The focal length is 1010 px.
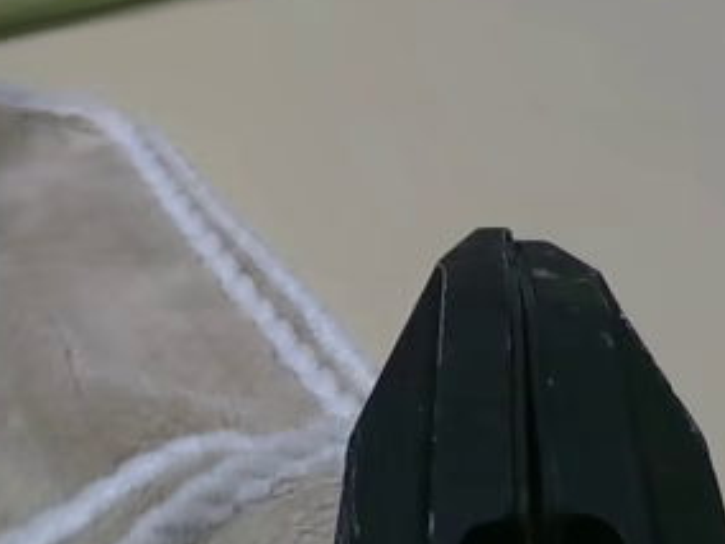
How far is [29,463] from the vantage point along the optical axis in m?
0.240

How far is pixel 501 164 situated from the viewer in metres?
0.349

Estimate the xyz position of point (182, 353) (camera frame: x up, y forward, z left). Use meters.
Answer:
(-0.021, 0.266, 0.047)

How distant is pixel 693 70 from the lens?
408 mm

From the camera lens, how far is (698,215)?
0.331 metres

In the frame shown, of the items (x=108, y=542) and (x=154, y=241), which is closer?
(x=108, y=542)

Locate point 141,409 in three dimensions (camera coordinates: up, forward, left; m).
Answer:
(-0.033, 0.251, 0.054)

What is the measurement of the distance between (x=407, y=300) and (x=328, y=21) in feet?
0.593

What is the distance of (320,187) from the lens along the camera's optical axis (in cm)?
33.3

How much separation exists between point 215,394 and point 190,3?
23.8 cm

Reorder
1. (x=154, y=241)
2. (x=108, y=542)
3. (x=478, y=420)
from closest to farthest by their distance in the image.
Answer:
1. (x=478, y=420)
2. (x=108, y=542)
3. (x=154, y=241)

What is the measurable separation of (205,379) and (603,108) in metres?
0.203

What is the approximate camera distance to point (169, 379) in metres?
0.258

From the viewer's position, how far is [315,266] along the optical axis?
0.988ft

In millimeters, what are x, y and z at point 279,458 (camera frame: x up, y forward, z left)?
(-43, 239, 19)

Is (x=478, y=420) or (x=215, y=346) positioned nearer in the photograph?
(x=478, y=420)

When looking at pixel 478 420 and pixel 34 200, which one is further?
pixel 34 200

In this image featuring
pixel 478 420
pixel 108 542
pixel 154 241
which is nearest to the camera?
pixel 478 420

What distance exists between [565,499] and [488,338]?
2.2 cm

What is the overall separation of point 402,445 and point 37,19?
38.0cm

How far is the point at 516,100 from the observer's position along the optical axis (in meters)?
0.383

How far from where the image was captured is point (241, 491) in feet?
0.762

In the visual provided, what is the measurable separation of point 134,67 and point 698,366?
239 mm
